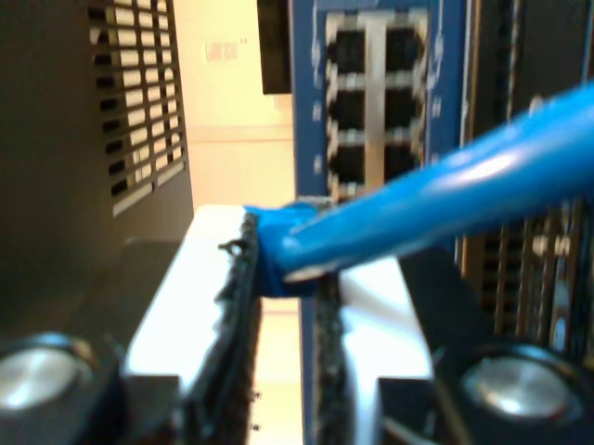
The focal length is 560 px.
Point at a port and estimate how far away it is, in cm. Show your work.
Pixel: (403, 41)
Endpoints: (404, 28), (404, 69)
Apparent size = 69 - 28 = 41 px
True size ≈ 1.1 cm
Depth = focal length · true size / apparent size = 560 · 1.1 / 41 = 15.0 cm
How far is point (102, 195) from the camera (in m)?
0.409
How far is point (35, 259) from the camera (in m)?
0.327
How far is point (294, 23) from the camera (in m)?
0.160
